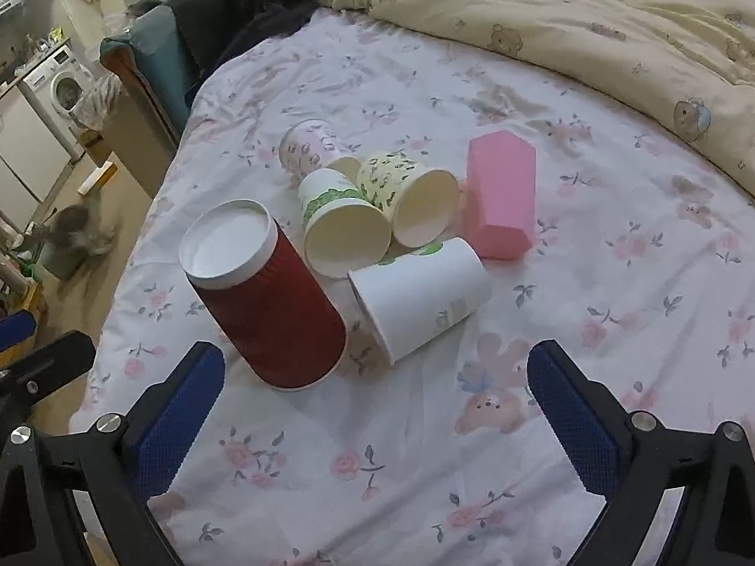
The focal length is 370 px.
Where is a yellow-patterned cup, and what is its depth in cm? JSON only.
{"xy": [415, 196], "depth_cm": 28.5}
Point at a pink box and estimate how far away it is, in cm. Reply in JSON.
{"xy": [502, 160], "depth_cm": 28.8}
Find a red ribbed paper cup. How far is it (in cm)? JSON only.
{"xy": [248, 274], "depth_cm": 18.1}
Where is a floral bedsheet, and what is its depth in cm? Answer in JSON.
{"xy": [368, 485], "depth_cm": 19.7}
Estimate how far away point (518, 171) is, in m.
0.282
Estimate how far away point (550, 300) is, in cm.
25.6
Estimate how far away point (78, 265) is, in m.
1.226
